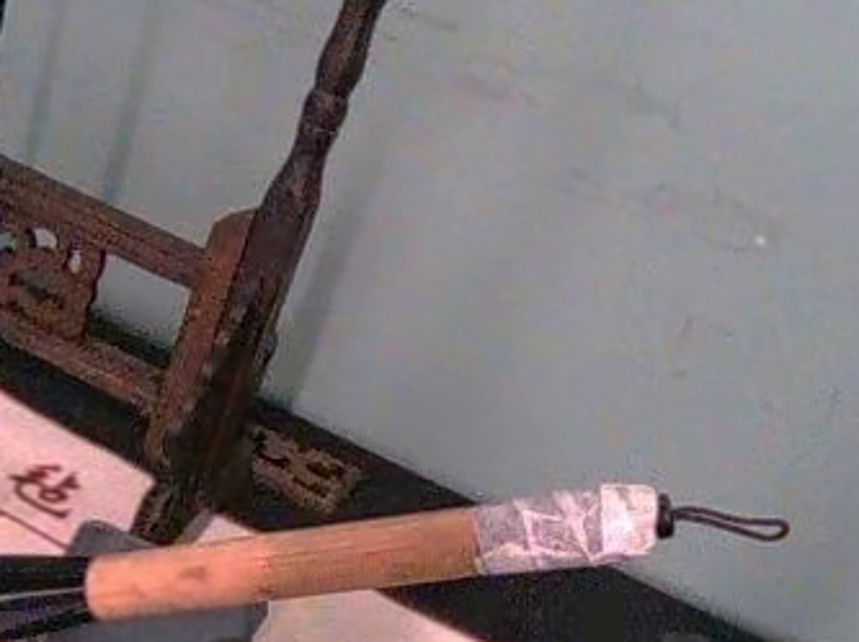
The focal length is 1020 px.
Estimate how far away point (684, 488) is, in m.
0.429
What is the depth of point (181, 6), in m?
0.417
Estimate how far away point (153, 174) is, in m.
0.447
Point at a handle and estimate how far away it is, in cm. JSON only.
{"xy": [610, 524], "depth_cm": 18.2}
